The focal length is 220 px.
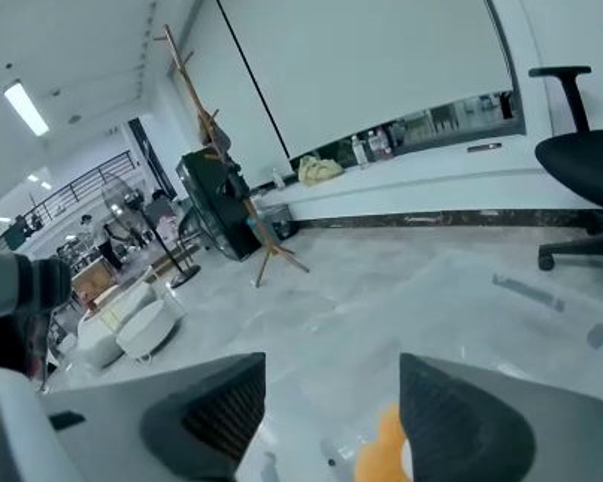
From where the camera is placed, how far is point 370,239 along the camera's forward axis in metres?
1.333

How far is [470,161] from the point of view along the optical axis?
2.654 feet

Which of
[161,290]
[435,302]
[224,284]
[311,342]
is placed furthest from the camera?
[161,290]

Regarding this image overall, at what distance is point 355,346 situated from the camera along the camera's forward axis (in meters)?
0.715

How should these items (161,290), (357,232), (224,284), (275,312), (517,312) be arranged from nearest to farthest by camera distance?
(517,312), (275,312), (357,232), (224,284), (161,290)

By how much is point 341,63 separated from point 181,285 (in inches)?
94.66

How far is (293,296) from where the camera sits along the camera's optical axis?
3.863ft

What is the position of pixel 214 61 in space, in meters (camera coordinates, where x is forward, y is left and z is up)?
(1.897, 0.913, 1.788)

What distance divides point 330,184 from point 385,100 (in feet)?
2.105

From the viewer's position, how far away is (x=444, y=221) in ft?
3.483

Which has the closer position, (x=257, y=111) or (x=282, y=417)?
(x=282, y=417)

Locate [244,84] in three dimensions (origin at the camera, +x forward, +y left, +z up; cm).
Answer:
(180.9, 54.2, 140.5)

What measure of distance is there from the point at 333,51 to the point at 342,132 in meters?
0.511

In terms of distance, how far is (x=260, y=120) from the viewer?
1.933 m

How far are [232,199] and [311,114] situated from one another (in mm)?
979

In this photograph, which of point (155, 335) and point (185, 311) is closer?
point (155, 335)

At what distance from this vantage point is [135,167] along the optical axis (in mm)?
6689

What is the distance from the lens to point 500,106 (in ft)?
2.589

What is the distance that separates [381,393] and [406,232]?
3.062 feet

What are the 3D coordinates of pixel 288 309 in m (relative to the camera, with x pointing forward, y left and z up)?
(1.087, 0.066, -0.338)

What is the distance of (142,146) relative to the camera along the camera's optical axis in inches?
232.88

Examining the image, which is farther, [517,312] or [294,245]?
[294,245]

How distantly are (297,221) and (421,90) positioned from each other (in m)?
1.438
